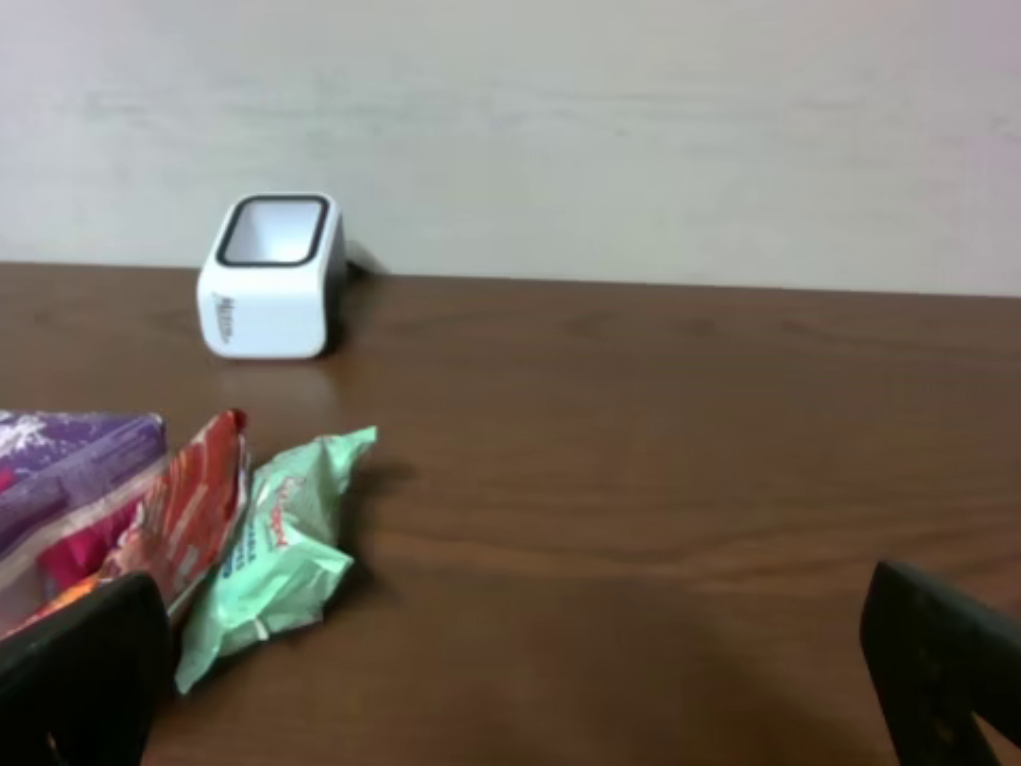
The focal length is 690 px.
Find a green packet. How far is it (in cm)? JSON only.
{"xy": [286, 564], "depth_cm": 26.4}
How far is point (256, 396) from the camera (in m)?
0.446
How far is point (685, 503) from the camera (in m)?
0.353
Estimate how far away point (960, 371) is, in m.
0.462
